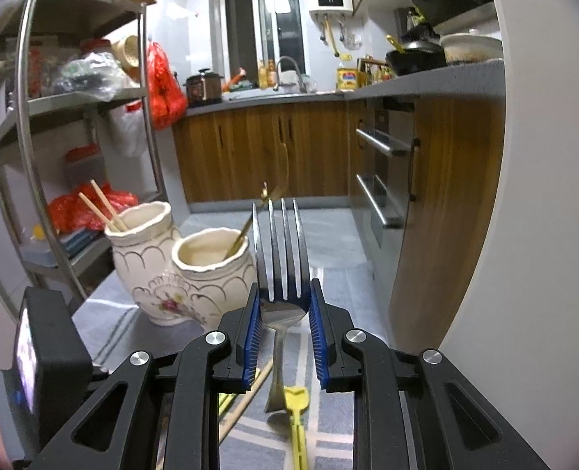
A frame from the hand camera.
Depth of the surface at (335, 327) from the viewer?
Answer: 8.7 cm
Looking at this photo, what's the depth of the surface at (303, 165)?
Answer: 161.2 cm
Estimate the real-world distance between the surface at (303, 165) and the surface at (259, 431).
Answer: 158.0 cm
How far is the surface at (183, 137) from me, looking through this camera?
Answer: 155.8 cm
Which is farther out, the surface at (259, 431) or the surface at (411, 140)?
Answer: the surface at (411, 140)
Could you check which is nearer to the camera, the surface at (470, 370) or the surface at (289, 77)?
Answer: the surface at (470, 370)
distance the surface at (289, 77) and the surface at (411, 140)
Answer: 161.4 cm
